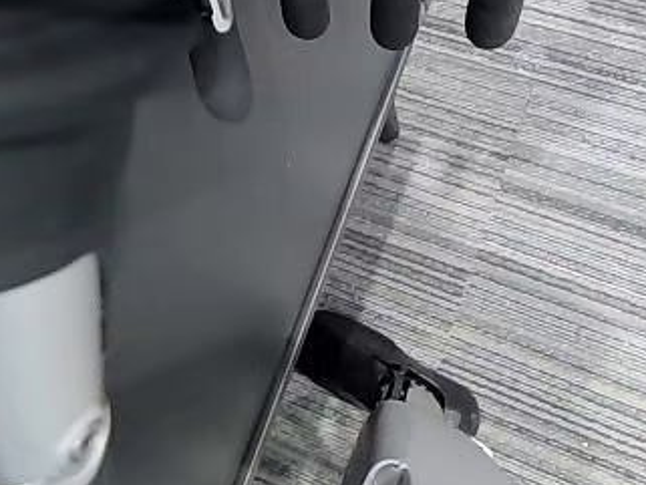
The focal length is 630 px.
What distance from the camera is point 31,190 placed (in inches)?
2.63

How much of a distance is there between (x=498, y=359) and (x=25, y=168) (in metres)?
0.573

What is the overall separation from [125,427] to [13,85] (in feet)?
0.606

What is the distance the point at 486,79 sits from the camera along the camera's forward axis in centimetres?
62.5

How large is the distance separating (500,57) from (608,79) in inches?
4.19

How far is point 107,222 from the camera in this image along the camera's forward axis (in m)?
0.170

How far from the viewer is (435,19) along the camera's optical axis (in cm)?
64.4

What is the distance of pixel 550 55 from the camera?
2.019 ft

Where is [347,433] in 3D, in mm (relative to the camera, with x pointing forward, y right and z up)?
(617, 23, -177)

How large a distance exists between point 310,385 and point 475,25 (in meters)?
0.510

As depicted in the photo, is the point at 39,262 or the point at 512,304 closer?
the point at 39,262

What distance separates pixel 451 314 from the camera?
606mm

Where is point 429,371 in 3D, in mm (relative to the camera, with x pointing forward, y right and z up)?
(595, 98, -117)

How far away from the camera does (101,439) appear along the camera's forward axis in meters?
0.093

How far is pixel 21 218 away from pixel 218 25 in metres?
0.103

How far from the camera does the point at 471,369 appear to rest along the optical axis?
0.597 meters

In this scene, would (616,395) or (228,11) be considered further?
(616,395)

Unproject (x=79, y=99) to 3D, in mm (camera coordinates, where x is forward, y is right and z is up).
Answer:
(65, -25, 15)

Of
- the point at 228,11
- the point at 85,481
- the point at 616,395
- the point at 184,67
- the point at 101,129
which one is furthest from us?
the point at 616,395

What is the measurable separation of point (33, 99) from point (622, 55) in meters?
0.652

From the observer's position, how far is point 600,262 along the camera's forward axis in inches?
23.01

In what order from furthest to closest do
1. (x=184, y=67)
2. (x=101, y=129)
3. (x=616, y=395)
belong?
1. (x=616, y=395)
2. (x=184, y=67)
3. (x=101, y=129)

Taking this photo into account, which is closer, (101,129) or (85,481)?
(101,129)
